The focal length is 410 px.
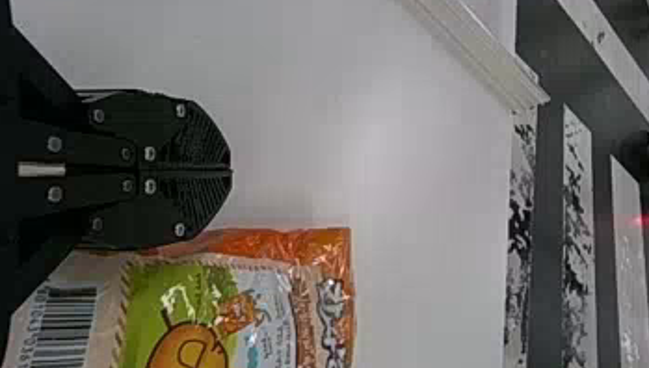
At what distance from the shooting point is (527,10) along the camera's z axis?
7.642 feet

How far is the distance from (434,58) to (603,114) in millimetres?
3122

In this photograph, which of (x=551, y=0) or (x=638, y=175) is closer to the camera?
(x=551, y=0)

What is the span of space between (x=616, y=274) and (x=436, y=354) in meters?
2.78

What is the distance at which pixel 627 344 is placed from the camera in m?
2.37

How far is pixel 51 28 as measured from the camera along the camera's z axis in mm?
225

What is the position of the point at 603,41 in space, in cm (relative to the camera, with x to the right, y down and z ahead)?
(231.6, -118.2, 311.7)

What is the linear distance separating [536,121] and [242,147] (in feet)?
7.46

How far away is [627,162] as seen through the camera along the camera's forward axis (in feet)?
9.71

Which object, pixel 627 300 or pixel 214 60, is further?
pixel 627 300

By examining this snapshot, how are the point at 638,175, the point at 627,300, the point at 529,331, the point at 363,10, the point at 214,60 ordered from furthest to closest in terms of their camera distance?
the point at 638,175
the point at 627,300
the point at 529,331
the point at 363,10
the point at 214,60

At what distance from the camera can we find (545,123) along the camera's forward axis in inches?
87.32

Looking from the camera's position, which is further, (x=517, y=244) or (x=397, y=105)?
(x=517, y=244)

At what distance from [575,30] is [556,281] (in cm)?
193.8

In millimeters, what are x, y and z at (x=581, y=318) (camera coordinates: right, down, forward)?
(1378, 727, 2083)

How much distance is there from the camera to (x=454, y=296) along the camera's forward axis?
377 millimetres

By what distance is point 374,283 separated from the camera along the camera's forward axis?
1.066 feet

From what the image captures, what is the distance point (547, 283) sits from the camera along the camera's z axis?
193.7cm

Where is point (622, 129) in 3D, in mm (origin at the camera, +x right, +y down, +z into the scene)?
(2376, -436, 3014)

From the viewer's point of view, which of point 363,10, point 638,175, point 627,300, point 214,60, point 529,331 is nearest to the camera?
point 214,60

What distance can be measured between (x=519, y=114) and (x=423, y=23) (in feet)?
6.20

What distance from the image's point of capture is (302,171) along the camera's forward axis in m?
0.30

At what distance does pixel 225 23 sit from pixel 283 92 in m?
0.06
